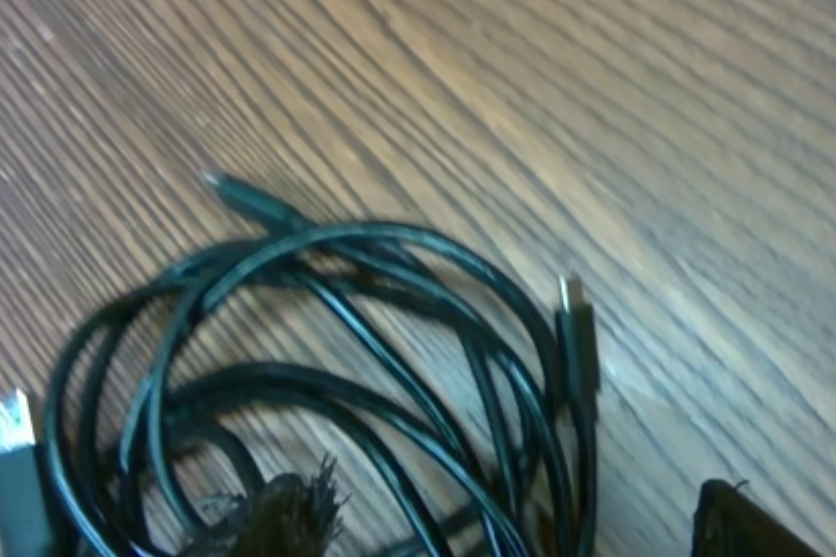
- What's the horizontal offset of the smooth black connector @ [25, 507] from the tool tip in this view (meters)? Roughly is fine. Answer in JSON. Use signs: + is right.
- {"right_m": -0.12}
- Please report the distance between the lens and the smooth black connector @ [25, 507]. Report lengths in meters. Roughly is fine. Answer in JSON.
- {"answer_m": 0.16}
